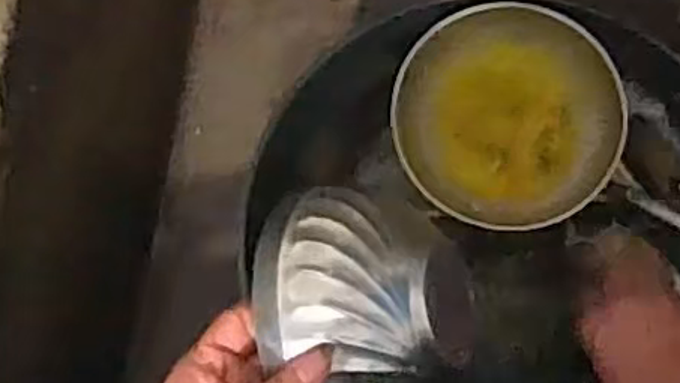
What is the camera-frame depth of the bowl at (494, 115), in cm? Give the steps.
Edge pixels: (389, 115), (628, 115)
Actual size parallel to the image plane: about 16.5 cm
Size in the image = 628 - 389 = 239 px
Focal length: about 910 px
Depth = focal length * actual size / size in the image = 910 * 16.5 / 239 = 62.8 cm
